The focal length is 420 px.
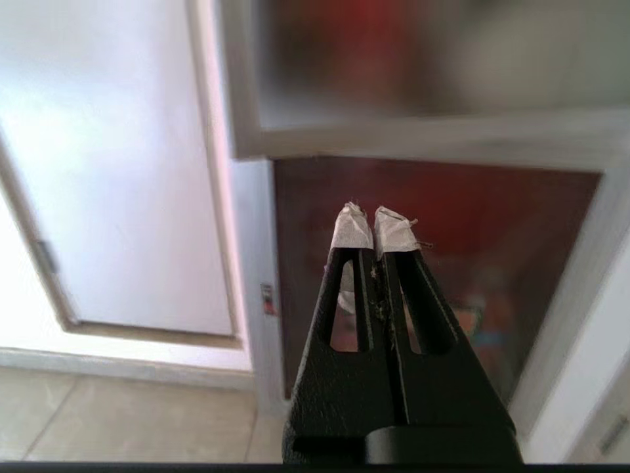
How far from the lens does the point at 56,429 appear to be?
125.0 centimetres

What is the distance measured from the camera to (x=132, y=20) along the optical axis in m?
0.841

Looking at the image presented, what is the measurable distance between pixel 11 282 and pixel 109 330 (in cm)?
29.6

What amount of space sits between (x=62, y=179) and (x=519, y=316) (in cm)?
109.9

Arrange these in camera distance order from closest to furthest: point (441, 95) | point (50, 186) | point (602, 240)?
point (441, 95), point (602, 240), point (50, 186)

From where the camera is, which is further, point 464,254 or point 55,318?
point 55,318

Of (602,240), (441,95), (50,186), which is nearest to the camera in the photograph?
(441,95)

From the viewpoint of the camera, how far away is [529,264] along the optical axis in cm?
75.2

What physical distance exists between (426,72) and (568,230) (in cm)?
41.8

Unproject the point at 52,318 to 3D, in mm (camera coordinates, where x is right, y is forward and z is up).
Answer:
(-789, 1304, -247)

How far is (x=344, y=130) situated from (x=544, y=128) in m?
0.278

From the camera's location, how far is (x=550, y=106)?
1.770ft

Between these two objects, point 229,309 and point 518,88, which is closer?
point 518,88

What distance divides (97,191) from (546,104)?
39.20 inches

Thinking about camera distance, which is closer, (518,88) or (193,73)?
(518,88)

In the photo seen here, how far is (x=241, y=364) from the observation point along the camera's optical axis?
4.263ft

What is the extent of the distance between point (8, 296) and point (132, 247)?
460 mm

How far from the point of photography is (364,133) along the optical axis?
1.663 feet

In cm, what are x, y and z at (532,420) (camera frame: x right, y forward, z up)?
(53.2, 99.5, -44.8)

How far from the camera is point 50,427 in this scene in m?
1.258

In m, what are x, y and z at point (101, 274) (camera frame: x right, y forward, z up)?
(-0.603, 1.223, -0.109)

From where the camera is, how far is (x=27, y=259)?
1181 mm

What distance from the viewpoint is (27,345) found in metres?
1.394
